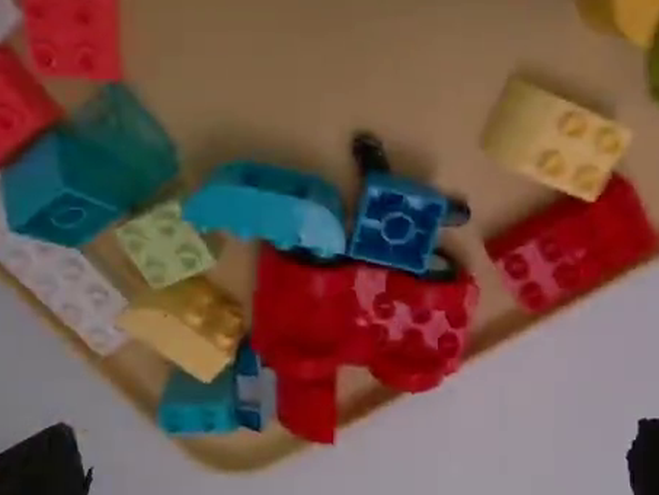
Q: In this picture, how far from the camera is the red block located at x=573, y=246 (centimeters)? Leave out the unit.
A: 23.0
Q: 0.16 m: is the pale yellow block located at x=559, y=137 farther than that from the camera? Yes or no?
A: Yes.
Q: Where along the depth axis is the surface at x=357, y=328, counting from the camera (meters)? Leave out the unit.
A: 0.241
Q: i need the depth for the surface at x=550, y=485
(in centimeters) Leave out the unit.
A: 31.8
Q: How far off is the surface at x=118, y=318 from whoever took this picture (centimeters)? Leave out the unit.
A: 24.4
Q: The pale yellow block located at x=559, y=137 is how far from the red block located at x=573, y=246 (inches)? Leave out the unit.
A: 1.8
